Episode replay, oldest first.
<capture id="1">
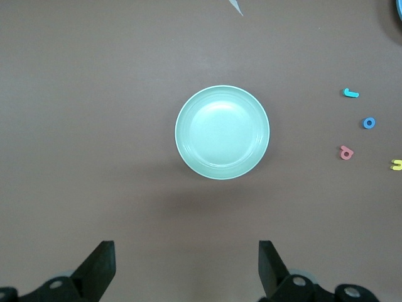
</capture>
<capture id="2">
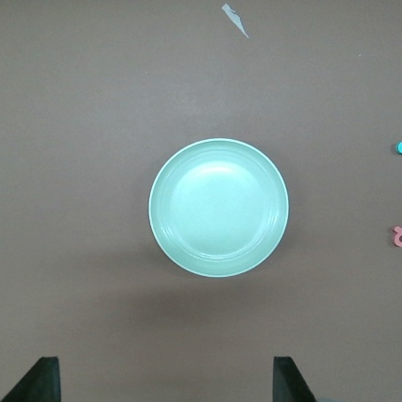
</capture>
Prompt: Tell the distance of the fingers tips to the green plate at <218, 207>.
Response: 38.3 cm.

